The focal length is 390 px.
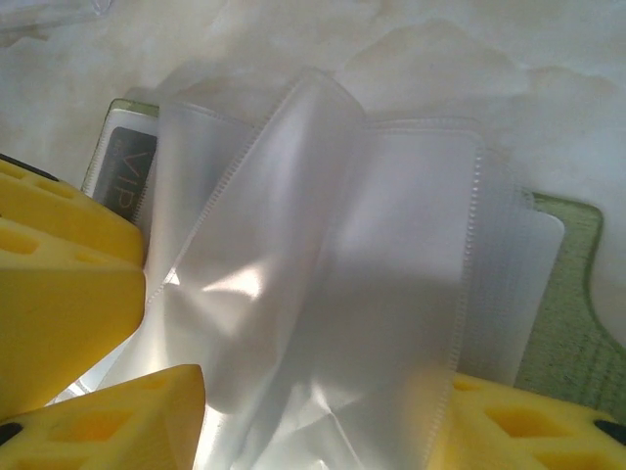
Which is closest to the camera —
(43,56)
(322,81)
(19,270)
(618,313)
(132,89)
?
(19,270)

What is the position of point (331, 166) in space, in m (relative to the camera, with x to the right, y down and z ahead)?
(0.005, -0.020, 0.108)

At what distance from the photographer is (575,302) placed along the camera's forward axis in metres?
0.09

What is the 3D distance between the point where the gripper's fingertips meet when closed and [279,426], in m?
0.02

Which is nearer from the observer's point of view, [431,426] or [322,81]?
[431,426]

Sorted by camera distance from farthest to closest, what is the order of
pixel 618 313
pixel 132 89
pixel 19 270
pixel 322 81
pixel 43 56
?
1. pixel 43 56
2. pixel 132 89
3. pixel 322 81
4. pixel 618 313
5. pixel 19 270

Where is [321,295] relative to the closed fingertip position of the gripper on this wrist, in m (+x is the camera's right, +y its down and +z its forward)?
(0.002, -0.020, 0.012)

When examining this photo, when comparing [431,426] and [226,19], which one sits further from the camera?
[226,19]

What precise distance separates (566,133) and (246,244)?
0.09 meters

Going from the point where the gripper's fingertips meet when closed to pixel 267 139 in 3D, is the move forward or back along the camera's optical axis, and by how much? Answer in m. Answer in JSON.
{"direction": "forward", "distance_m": 0.021}

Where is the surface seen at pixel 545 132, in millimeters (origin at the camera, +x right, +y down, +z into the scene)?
(56, -26, 92)

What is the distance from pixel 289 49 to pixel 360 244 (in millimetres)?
66

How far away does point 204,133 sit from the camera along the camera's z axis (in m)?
0.12

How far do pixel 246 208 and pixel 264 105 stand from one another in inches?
1.35

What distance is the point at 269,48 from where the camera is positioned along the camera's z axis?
123mm

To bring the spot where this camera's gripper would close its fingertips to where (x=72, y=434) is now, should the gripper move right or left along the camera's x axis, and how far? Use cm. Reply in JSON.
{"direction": "left", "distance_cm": 4.3}

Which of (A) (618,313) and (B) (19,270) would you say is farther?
(A) (618,313)

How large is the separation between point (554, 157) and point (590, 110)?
13 millimetres

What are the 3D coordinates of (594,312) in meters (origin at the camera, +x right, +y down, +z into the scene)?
(0.063, 0.016, 0.085)

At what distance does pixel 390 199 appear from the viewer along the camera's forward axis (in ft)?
0.33

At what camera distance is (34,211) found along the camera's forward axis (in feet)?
0.34

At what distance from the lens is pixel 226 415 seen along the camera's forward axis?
0.363 ft

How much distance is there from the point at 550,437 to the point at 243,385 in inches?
3.00

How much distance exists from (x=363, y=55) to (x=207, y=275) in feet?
0.26

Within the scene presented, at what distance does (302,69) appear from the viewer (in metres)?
0.12

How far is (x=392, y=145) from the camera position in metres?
0.10

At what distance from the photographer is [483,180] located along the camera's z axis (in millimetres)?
95
